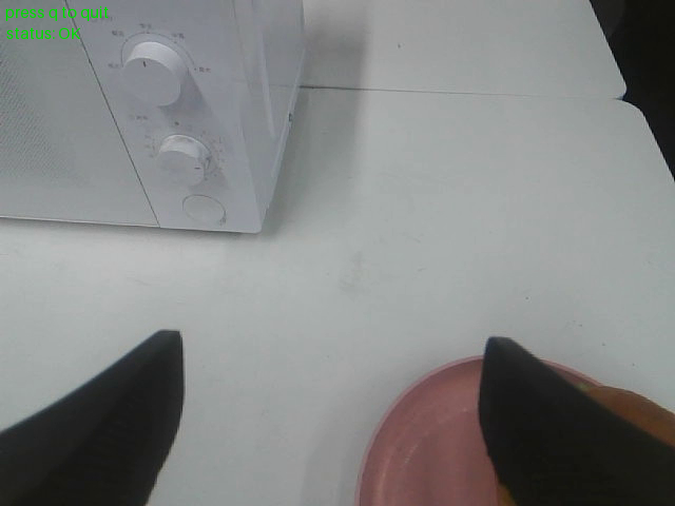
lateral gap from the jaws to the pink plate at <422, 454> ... right: 0.059 m
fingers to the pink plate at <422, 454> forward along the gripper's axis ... 0.171 m
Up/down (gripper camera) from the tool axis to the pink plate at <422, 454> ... down
